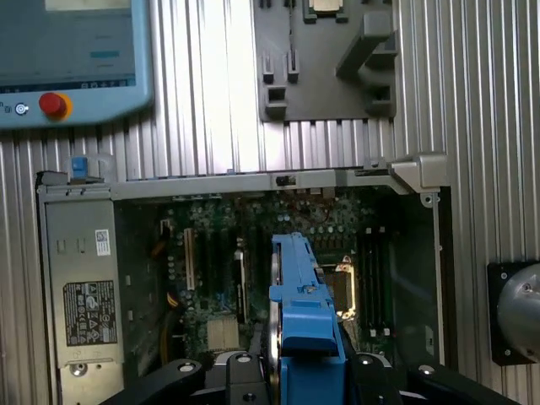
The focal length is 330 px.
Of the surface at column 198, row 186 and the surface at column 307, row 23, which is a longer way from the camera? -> The surface at column 307, row 23.
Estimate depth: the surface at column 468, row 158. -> 51.2 cm.
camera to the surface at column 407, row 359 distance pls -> 44.6 cm.
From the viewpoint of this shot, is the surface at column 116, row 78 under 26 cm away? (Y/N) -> N.
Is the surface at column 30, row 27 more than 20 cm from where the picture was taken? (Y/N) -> Y.
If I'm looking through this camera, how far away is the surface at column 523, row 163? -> 51.2 cm.
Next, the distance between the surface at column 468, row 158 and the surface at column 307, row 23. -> 32.1 cm.
